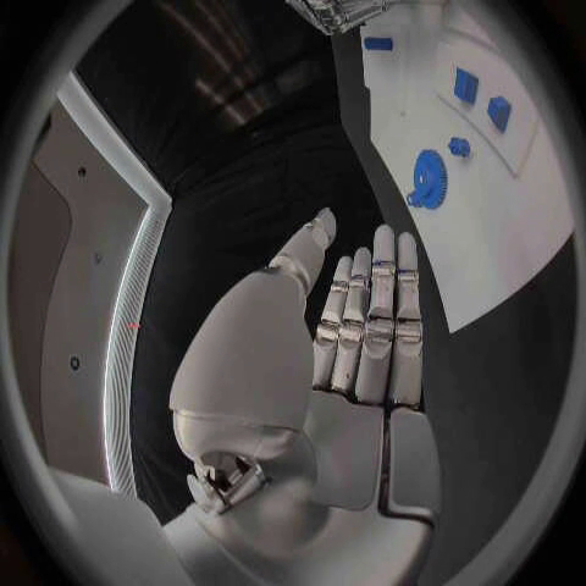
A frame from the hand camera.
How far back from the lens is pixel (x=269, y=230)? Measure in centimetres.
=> Around 69.0cm.
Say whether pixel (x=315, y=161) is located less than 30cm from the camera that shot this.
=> no
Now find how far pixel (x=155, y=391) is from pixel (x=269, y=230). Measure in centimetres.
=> It's about 96.2cm.
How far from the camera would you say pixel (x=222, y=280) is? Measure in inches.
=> 27.7in, roughly.
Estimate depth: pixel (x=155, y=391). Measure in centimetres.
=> Approximately 69.1cm.
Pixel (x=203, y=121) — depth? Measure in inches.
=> Somewhere near 29.8in.
